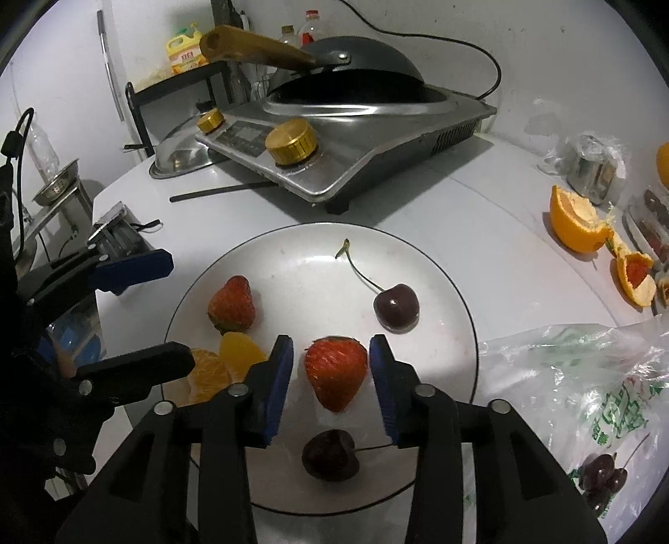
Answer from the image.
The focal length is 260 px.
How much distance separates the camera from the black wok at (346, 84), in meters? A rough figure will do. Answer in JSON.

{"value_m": 0.29}

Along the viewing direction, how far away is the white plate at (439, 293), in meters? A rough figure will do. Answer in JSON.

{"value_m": 0.15}

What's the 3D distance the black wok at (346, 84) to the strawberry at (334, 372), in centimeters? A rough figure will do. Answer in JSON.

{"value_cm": 36}

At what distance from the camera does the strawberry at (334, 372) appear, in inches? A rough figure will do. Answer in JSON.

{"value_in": 4}

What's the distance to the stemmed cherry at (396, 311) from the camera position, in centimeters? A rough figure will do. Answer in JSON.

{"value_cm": 14}

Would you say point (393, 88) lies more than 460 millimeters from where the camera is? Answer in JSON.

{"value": false}

